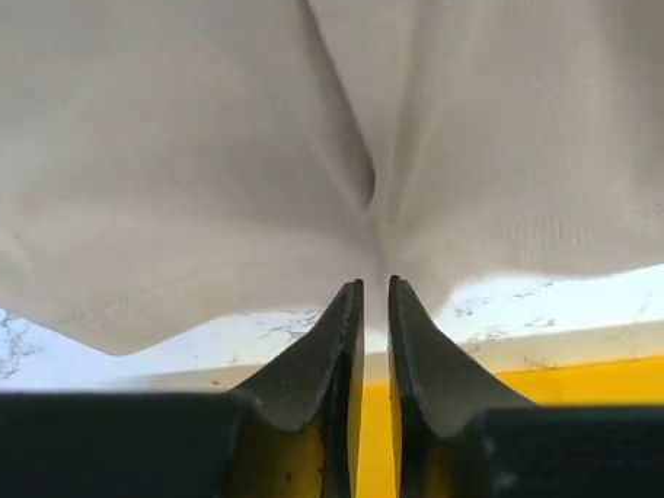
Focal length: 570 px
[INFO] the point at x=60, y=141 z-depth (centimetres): 18.8
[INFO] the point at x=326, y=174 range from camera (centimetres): 18.3
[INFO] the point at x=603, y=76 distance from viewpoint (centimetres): 14.5
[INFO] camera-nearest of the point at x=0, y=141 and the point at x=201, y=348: point at x=0, y=141
